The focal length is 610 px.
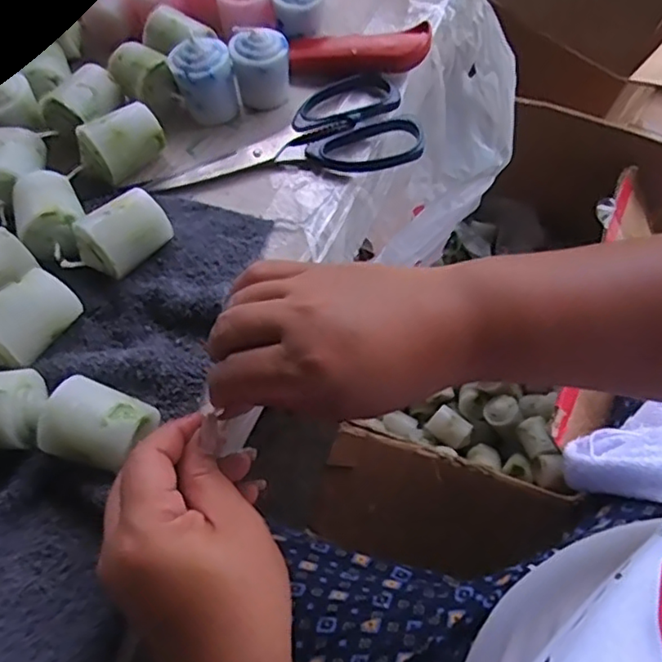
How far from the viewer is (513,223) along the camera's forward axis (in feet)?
2.603

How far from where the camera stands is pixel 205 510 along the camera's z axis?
0.837ft

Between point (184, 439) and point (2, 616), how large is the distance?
108 mm

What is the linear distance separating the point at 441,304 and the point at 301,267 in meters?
0.065

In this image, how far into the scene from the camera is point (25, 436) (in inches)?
11.05

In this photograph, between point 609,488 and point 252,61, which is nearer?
point 252,61

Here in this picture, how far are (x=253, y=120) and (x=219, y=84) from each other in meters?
0.038

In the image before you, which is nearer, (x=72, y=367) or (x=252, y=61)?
(x=72, y=367)

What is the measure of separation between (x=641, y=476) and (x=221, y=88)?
1.325ft

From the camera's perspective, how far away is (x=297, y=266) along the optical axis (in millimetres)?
278

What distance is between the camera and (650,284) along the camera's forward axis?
10.17 inches

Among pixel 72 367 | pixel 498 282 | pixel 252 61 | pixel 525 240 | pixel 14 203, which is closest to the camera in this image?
pixel 498 282

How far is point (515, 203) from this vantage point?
775 millimetres

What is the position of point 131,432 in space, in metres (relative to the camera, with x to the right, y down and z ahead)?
(-0.089, 0.046, 0.273)

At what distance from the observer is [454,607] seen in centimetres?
42.7

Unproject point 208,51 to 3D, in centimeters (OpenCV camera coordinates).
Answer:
(-7.5, -17.2, 37.5)

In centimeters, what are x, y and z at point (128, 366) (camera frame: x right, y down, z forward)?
(-10.4, 1.8, 31.2)

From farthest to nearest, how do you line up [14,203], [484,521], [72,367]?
[484,521]
[14,203]
[72,367]

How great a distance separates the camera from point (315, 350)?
9.44 inches

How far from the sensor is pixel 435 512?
631 mm

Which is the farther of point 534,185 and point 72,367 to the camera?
point 534,185

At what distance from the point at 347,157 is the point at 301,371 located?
204mm

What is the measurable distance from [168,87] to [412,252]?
254 mm
